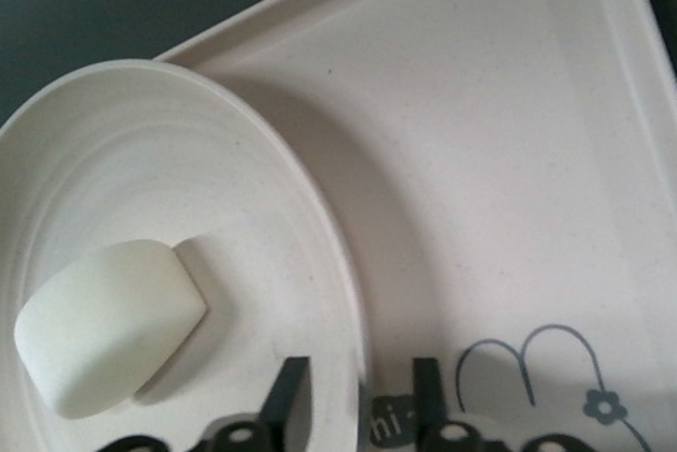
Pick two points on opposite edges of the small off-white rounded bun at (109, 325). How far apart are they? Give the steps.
Real size ~ 4.8 cm
Edge pixels: (70, 263), (144, 382)
Size in the image = sqrt((144 - 70)**2 + (382 - 263)**2) = 140 px
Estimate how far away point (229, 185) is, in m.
0.203
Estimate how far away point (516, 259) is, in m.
0.161
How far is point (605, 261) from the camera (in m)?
0.151
